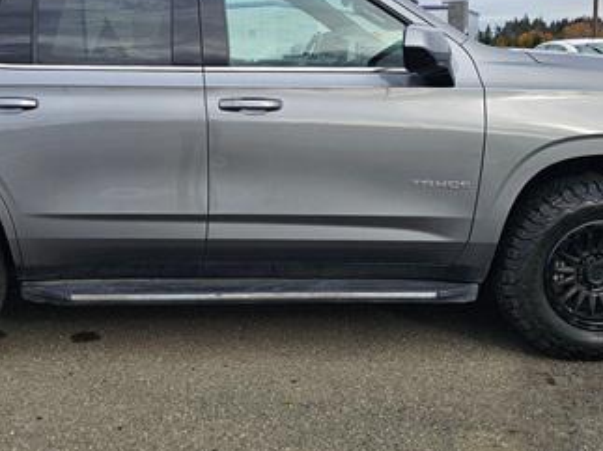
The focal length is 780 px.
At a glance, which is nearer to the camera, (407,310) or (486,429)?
(486,429)

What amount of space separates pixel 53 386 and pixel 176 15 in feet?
5.52

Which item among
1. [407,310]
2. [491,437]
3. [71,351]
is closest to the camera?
[491,437]

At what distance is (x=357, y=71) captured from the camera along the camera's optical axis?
3392 millimetres

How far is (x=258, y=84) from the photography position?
3.31 meters

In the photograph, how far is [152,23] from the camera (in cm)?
332

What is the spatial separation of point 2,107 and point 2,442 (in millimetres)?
1344

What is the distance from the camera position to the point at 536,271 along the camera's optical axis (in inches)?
142

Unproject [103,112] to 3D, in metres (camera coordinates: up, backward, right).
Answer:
(0.47, -3.19, -0.83)

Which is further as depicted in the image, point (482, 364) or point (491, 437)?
point (482, 364)

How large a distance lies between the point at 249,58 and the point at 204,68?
0.20m

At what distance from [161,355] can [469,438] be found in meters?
1.39

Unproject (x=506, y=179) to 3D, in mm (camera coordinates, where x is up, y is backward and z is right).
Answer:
(205, -3503, 870)

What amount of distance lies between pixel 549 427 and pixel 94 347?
1972 mm

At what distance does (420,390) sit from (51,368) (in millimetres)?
1593

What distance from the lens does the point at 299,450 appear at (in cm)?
286

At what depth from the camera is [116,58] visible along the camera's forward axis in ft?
10.7

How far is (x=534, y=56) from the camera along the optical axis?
3624 millimetres

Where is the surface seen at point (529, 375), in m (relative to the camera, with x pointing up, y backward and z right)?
(-0.63, -3.58, 0.96)

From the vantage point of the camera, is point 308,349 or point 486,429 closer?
point 486,429

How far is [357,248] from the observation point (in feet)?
11.5

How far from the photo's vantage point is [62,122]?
3.17m

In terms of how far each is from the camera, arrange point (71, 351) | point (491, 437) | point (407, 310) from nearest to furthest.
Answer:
point (491, 437)
point (71, 351)
point (407, 310)
